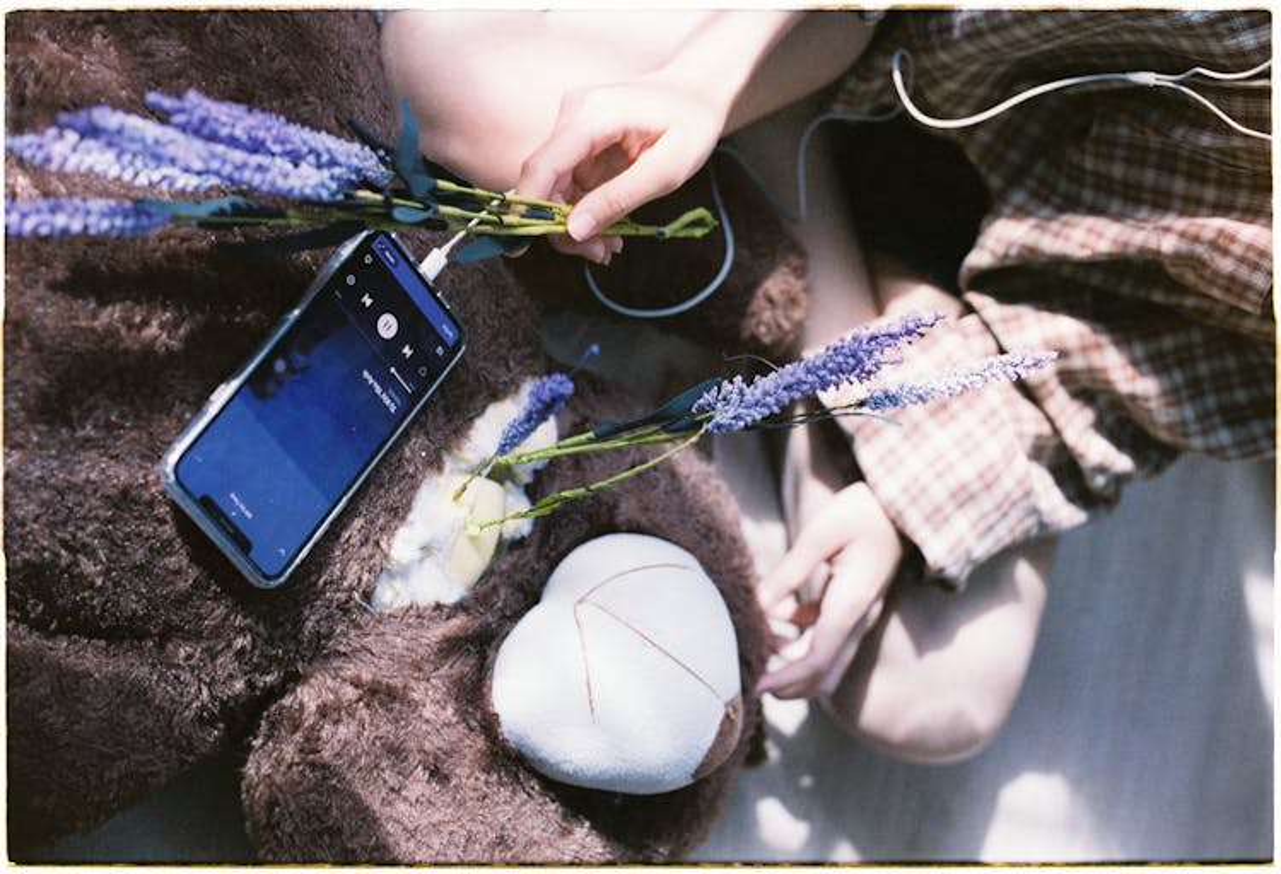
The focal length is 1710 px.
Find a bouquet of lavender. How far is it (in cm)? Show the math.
Position in the image: (742, 407)
Edges: (460, 489), (1054, 355)
Size in pixels = √((1054 − 460)² + (489 − 355)²) = 609 px
Real size ≈ 24.2 cm
Depth = focal length × real size / size in pixels = 1710 × 24.2 / 609 = 68.0 cm
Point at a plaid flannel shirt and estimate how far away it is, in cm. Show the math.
Position in the image: (1082, 272)
Edges: (1035, 533), (1133, 11)
Size in pixels = √((1133 − 1035)² + (533 − 11)²) = 531 px
Real size ≈ 28.3 cm
Depth = focal length × real size / size in pixels = 1710 × 28.3 / 531 = 91.1 cm
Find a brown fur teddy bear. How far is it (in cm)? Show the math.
Position in the image: (311, 640)
Edges: (31, 12), (475, 859)
Size in pixels = √((475 − 31)² + (859 − 12)²) = 956 px
Real size ≈ 40.2 cm
Depth = focal length × real size / size in pixels = 1710 × 40.2 / 956 = 71.9 cm
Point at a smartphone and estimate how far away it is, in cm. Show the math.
Position in the image: (315, 408)
Edges: (216, 541), (417, 268)
Size in pixels = √((417 − 216)² + (541 − 268)²) = 339 px
Real size ≈ 14.1 cm
Depth = focal length × real size / size in pixels = 1710 × 14.1 / 339 = 71.1 cm
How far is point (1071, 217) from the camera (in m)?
0.904
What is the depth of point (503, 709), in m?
0.771
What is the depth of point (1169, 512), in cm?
108.4
